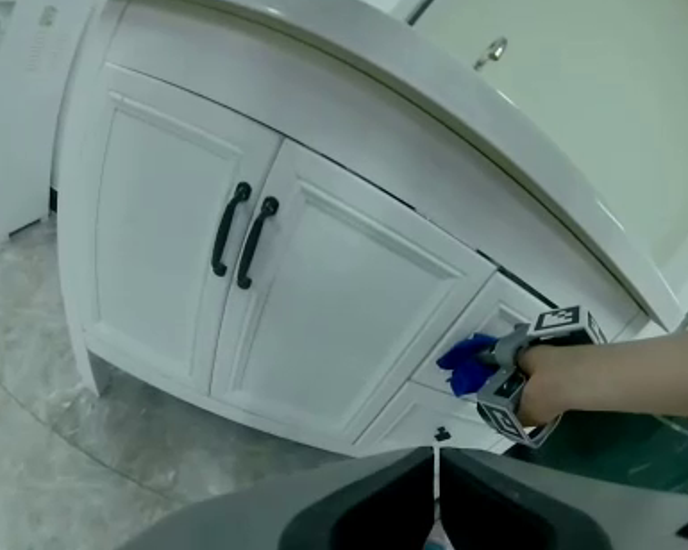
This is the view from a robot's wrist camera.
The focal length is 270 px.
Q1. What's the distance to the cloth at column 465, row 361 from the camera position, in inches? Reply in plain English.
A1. The camera sees the cloth at column 465, row 361 at a depth of 13.6 in.

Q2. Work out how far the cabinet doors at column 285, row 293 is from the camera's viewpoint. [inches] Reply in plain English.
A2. In camera coordinates, the cabinet doors at column 285, row 293 has a depth of 14.3 in.

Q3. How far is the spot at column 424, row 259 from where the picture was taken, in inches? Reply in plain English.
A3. From where the picture was taken, the spot at column 424, row 259 is about 12.4 in away.

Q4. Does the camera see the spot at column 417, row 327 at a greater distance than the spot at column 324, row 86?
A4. yes

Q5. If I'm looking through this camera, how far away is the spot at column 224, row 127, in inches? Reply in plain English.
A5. The spot at column 224, row 127 lies at roughly 11.6 in from the camera.

